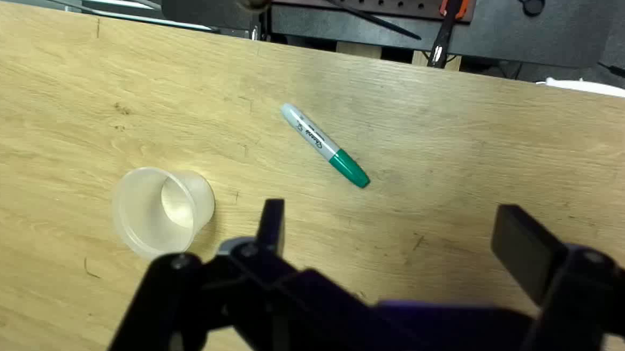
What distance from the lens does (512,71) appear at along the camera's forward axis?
0.511m

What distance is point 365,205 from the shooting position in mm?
481

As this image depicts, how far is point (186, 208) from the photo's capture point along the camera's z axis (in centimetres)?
53.8

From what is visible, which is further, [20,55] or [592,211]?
[20,55]

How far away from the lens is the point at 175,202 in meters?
0.540

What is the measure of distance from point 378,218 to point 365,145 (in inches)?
3.58

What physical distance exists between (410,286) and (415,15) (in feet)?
1.115

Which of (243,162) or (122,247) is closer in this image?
(243,162)

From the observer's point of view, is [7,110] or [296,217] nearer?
[296,217]

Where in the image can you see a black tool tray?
(369,0)

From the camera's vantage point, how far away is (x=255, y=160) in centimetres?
50.6

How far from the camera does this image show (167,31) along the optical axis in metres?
0.505

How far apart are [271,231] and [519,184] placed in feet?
1.280

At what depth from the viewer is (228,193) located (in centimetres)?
52.4

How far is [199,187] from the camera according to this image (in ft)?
1.637

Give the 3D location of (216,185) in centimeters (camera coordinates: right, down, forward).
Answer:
(-12.9, 1.3, 52.7)

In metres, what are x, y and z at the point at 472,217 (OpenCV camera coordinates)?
(0.184, 0.049, 0.452)

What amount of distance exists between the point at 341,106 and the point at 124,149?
12.42 inches
